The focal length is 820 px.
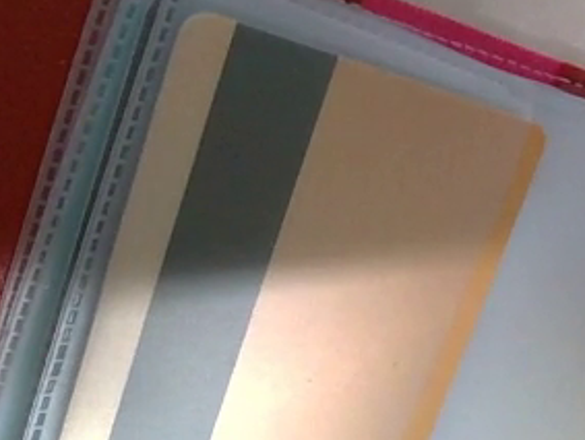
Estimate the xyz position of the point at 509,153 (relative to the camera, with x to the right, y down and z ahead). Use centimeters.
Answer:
(2.8, -0.9, 10.3)

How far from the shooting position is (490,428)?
109mm

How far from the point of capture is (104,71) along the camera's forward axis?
83 millimetres

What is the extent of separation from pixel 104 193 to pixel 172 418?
0.092 feet

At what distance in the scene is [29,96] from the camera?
0.08 meters

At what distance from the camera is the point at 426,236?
101mm

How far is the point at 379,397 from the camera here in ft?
0.36

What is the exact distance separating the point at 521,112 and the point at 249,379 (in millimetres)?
48

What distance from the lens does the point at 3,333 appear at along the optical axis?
3.57 inches

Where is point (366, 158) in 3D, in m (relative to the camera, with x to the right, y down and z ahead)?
(0.009, -0.007, 0.093)

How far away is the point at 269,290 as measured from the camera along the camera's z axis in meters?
0.09

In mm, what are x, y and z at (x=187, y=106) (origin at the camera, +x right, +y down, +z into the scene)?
(-10, -11, 81)

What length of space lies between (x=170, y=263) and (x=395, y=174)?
0.093ft

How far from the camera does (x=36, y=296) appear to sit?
0.09 meters

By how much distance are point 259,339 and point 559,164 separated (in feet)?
0.15

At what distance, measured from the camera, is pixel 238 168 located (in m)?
0.09

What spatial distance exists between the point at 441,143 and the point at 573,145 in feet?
0.06

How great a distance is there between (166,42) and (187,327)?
3.1 cm
